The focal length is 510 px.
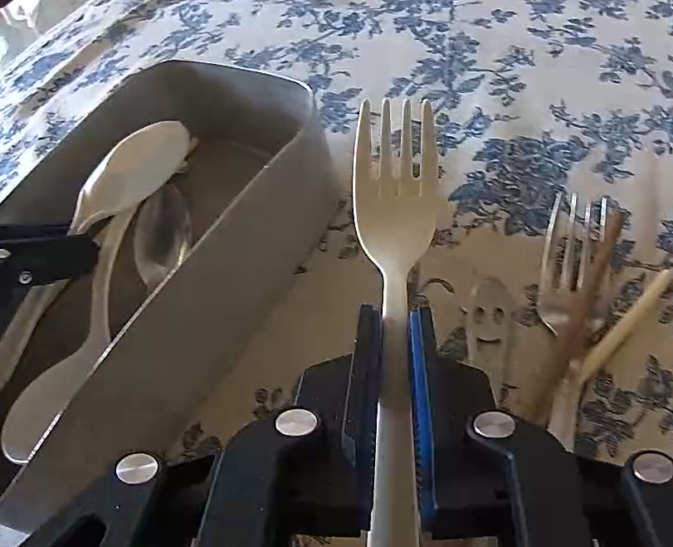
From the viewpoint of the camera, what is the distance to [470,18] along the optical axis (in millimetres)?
301

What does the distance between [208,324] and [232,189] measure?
9.5 cm

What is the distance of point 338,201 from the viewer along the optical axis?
0.736 feet

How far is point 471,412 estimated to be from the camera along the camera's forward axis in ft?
0.292

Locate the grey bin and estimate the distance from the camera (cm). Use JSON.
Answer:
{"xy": [265, 212], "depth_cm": 17.9}

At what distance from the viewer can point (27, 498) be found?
0.412 ft

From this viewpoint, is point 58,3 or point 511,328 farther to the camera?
point 58,3

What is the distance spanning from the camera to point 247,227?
17.4 cm

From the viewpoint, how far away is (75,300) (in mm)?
231

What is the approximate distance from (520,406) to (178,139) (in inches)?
7.14

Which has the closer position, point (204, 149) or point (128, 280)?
point (128, 280)

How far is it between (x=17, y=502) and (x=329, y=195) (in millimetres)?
169

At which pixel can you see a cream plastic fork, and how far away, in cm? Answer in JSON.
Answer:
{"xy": [395, 187], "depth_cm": 15.0}

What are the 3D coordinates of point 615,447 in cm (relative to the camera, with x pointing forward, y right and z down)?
(14.2, 8.8, 6.0)

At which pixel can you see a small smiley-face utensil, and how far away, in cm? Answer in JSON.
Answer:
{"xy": [486, 311], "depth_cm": 18.3}

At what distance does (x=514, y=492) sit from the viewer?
0.067 m

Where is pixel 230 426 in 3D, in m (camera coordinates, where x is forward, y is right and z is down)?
(0.180, -0.039, 0.057)

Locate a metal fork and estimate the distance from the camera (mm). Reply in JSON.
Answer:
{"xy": [572, 257], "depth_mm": 185}

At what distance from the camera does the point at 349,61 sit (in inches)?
11.72

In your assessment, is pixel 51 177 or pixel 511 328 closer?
pixel 511 328

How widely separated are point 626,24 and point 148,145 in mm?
301
